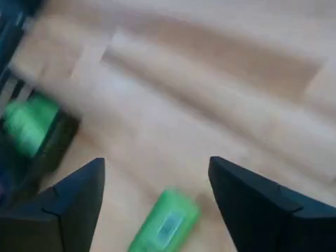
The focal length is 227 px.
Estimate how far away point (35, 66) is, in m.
0.376
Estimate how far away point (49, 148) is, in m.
0.286
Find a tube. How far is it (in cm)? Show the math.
Location: (167, 220)
Edge pixels: (147, 217), (185, 240)
Size in the image = √((185 − 147)² + (240 − 217)²) = 44 px
Actual size ≈ 3.8 cm
Distance from the camera = focal length × actual size / size in the image = 227 × 3.8 / 44 = 19.6 cm
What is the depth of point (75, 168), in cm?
29.1
